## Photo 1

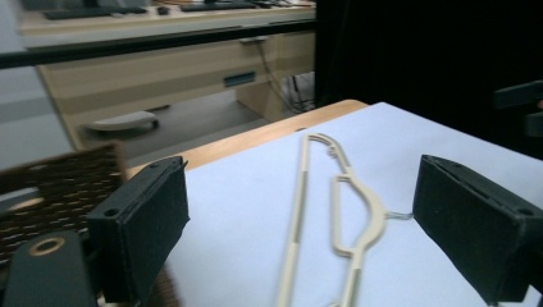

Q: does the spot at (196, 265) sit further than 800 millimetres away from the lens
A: no
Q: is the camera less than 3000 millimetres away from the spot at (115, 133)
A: yes
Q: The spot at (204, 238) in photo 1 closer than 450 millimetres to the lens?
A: yes
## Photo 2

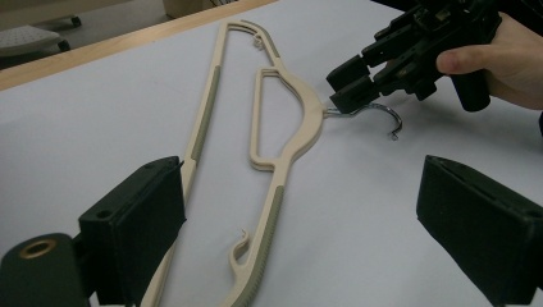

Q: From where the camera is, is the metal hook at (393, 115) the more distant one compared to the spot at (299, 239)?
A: yes
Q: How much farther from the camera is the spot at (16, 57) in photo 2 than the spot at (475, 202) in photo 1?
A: 1399 millimetres
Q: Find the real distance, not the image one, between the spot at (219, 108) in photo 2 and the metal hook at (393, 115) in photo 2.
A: about 185 millimetres
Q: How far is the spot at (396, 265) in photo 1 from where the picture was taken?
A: about 324 millimetres
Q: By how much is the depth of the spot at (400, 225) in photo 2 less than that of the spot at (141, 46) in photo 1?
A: 779 millimetres
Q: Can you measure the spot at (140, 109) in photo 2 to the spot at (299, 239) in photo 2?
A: about 213 millimetres
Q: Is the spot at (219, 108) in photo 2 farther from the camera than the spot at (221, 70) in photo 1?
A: no
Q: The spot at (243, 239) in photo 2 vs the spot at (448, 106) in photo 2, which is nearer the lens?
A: the spot at (243, 239) in photo 2
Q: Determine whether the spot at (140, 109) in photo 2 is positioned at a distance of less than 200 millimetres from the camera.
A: no
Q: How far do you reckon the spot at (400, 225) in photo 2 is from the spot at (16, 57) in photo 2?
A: about 2011 millimetres
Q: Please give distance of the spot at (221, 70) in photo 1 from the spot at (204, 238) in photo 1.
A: about 1332 millimetres
